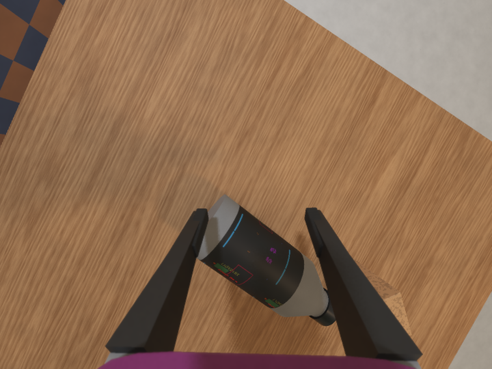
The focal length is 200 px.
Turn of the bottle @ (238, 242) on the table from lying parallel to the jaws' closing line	40 degrees
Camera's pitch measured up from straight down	9 degrees
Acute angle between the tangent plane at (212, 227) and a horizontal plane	13 degrees
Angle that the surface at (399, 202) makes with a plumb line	90 degrees
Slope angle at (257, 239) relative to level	41 degrees
